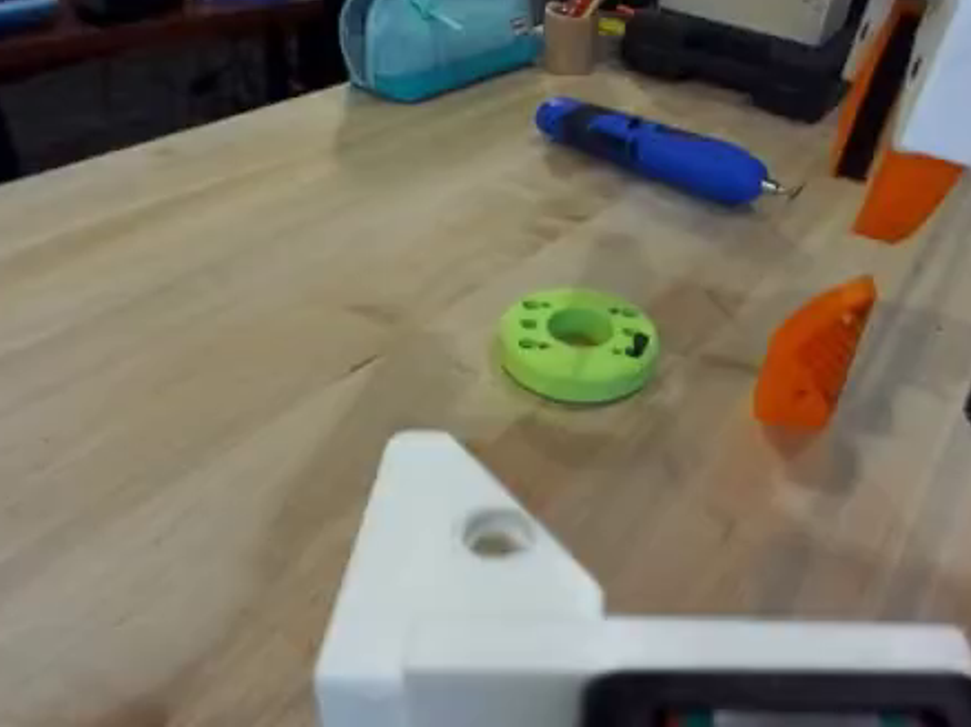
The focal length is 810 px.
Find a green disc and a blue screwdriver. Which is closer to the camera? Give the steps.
Green disc: at (579, 344), depth ≈ 46.9 cm
Blue screwdriver: at (652, 147), depth ≈ 64.5 cm
Compare the depths: 46.9 < 64.5
Closer to the camera: green disc
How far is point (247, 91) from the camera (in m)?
2.441
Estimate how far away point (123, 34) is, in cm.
106.6
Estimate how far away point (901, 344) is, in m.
0.514
